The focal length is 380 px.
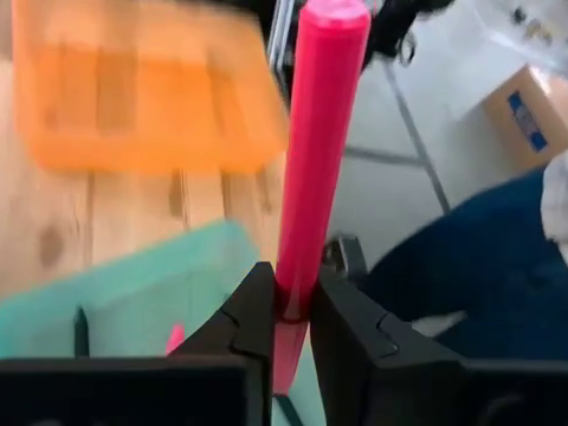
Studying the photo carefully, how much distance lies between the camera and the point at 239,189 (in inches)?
16.86

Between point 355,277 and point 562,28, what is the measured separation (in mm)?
5648

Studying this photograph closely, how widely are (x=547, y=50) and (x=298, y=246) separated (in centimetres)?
549.8

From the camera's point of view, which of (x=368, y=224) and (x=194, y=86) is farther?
(x=368, y=224)

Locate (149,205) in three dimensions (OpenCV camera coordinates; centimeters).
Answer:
(-13.1, -0.7, 36.6)

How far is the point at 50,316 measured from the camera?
0.900 ft

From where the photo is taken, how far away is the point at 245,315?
0.072m

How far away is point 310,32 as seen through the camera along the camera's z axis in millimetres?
59

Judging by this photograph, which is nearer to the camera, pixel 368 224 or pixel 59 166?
pixel 59 166

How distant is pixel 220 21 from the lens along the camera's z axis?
18.58 inches

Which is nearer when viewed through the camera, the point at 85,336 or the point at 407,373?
the point at 407,373

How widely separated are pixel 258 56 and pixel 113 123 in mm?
192

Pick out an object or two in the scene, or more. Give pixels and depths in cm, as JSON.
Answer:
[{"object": "bright pink pen", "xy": [320, 154], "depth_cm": 7.1}]

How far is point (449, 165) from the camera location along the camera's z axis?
2.452 m

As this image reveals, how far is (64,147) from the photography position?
31.1 centimetres

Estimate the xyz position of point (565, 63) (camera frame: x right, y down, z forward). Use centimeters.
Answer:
(297.4, -158.8, 420.7)

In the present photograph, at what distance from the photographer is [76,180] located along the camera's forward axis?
1.124 feet

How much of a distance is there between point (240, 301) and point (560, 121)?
314.6 cm
